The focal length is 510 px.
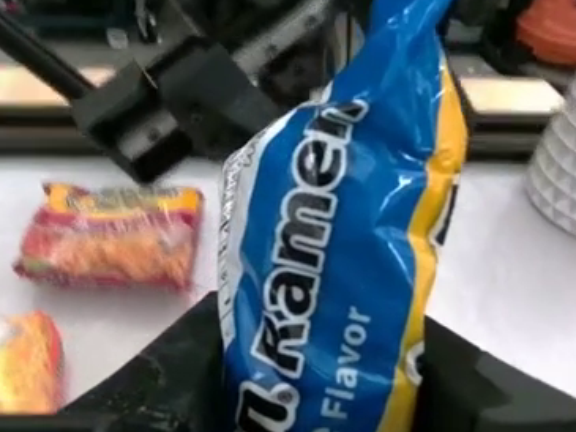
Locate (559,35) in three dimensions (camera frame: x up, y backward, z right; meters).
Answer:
(0.863, -2.576, 1.285)

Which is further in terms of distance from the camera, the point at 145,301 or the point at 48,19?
the point at 48,19

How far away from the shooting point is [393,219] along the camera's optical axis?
7.1 centimetres

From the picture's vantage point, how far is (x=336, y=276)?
0.232 feet

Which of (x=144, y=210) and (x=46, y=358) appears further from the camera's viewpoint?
(x=144, y=210)

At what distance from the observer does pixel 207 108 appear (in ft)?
0.621

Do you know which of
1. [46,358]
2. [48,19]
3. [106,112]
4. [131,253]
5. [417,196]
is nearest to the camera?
[417,196]

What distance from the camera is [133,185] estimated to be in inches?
17.66

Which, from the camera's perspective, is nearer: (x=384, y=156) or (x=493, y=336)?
(x=384, y=156)

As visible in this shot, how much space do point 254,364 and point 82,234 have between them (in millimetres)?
318

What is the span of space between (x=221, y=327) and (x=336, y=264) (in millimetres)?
23

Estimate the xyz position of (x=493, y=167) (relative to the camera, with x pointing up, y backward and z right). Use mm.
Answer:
(49, -543, 207)

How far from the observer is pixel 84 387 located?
0.309 m

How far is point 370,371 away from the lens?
0.232 feet

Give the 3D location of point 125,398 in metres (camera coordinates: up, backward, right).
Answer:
(-0.022, -0.060, -0.020)

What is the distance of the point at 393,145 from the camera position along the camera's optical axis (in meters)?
0.072

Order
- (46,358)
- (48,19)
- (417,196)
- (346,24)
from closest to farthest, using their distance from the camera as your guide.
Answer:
(417,196) → (346,24) → (46,358) → (48,19)

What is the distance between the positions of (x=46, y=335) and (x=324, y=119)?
27.7cm

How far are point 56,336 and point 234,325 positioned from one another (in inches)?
10.56

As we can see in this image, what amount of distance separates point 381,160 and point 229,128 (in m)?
0.136

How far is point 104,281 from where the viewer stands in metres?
0.347

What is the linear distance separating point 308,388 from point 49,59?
1.399 ft

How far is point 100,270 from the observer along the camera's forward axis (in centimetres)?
34.2
